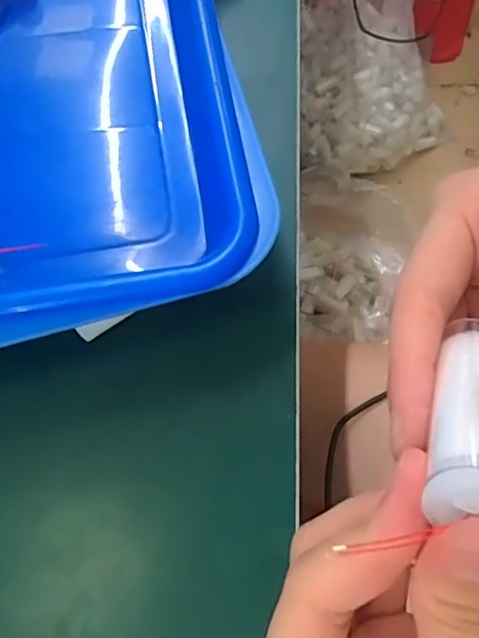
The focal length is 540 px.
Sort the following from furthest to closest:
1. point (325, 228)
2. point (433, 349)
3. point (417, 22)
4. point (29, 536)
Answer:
point (417, 22) > point (325, 228) > point (29, 536) > point (433, 349)

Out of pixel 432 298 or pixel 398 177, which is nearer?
pixel 432 298

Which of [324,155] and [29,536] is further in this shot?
[324,155]

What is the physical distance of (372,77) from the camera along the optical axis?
3.184ft

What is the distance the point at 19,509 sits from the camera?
9.97 inches

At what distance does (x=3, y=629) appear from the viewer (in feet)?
0.77

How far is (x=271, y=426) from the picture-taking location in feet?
0.81

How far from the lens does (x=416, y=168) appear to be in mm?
1079

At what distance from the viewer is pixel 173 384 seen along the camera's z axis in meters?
0.26

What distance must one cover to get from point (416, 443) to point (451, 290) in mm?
42

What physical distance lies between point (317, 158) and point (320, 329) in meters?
0.42

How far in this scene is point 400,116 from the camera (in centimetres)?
100.0

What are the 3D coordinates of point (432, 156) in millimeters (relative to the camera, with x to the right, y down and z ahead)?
(392, -331, 1088)

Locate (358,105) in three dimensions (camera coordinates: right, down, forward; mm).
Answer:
(216, -387, 970)

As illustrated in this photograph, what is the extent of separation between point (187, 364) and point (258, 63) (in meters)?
0.18

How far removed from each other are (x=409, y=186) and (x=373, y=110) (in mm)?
173

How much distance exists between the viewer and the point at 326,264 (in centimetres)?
80.6

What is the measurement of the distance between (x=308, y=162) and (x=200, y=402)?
853 mm

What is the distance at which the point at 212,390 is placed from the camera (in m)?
0.26

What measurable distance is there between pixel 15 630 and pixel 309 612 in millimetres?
173

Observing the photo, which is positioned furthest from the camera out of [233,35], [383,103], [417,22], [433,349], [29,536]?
[417,22]

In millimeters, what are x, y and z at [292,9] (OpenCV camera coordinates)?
(32, -186, 321)

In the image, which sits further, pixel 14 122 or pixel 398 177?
pixel 398 177
